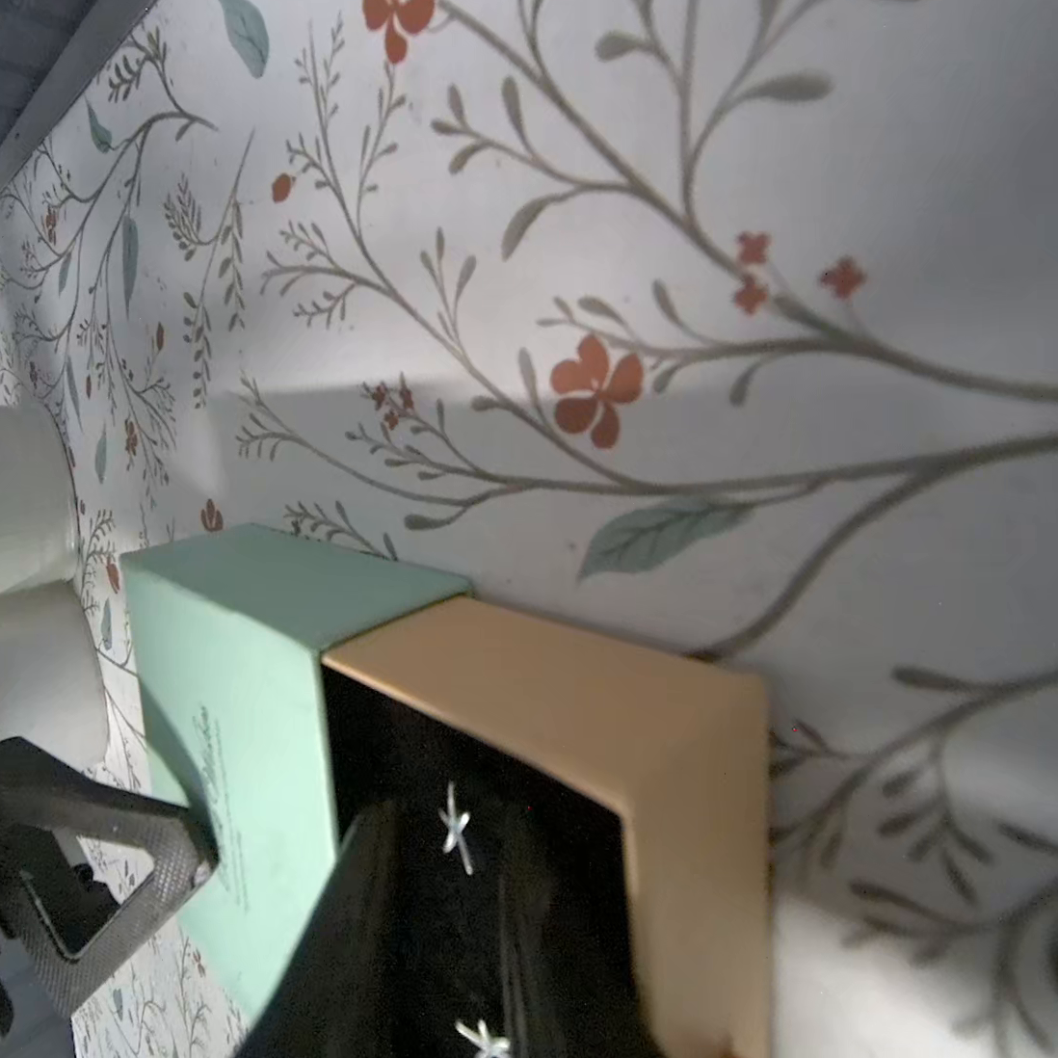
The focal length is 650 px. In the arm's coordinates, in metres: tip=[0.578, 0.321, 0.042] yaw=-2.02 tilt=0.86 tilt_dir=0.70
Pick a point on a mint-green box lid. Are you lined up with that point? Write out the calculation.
Mint-green box lid: at (247, 598)
Where the gripper would land if lowered vertically: (457, 844)
Error right in the image ≈ -0.052 m
Error up in the image ≈ 0.024 m
Image right, in the arm's axes = (cos(yaw), sin(yaw)) = (cos(-2.02), sin(-2.02)) = (-0.434, -0.901)
Image up, in the arm's axes = (-sin(yaw), cos(yaw)) = (0.901, -0.434)
Move = error right × image right + error up × image up = -0.052 × (-0.434, -0.901) + 0.024 × (0.901, -0.434) = (0.044, 0.036) m
Goal = tip + move = (0.578, 0.321) + (0.044, 0.036) = (0.622, 0.357) m
Length of the move = √(0.044² + 0.036²) = 0.057 m
Lined up (within 0.02 m)? 0.057 ≥ 0.02, so no
